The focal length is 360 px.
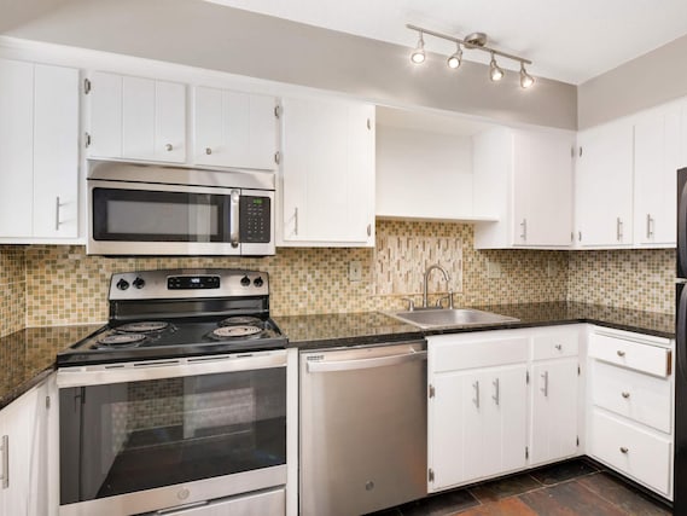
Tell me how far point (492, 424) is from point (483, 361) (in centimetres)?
35

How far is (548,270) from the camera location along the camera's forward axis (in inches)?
111

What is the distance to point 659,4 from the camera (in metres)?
1.72

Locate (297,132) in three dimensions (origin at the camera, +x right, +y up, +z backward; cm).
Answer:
(-24, 65, -186)

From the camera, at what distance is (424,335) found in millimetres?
1777

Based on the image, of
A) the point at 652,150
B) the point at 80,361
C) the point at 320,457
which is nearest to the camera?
the point at 80,361

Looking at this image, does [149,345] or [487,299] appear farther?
[487,299]

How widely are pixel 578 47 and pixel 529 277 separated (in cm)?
153

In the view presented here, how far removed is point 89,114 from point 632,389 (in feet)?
9.73

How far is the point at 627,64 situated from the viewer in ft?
7.34

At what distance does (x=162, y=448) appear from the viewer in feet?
4.60

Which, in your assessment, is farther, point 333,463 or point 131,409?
point 333,463

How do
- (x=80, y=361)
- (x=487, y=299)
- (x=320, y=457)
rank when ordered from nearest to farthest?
(x=80, y=361) < (x=320, y=457) < (x=487, y=299)

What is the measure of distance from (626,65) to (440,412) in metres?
2.40

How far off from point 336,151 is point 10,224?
4.79ft

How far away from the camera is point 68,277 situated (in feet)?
5.88

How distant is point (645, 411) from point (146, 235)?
8.51ft

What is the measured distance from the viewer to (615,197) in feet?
7.47

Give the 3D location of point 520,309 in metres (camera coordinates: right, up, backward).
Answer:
(1.21, -0.35, -2.44)

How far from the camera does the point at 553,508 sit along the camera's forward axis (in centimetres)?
182

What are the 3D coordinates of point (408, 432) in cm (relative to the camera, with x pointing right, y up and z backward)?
(32, -84, -174)

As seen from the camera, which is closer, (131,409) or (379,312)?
(131,409)

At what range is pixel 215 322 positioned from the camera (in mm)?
1877
